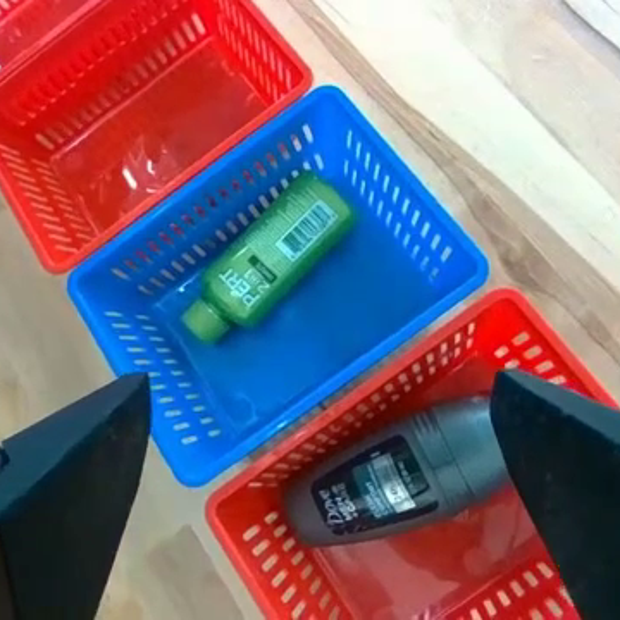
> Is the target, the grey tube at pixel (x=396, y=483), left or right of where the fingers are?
right
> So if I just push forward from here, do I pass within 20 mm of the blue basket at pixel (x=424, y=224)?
no
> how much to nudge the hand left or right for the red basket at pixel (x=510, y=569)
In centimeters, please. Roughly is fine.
right by 9
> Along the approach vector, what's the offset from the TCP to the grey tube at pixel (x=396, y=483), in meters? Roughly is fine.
0.09
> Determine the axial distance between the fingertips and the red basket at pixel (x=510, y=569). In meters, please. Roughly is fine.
0.10
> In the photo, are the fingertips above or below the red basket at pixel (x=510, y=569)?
above
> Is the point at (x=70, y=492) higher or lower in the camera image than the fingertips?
lower
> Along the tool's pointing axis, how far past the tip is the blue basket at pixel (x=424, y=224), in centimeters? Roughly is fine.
15
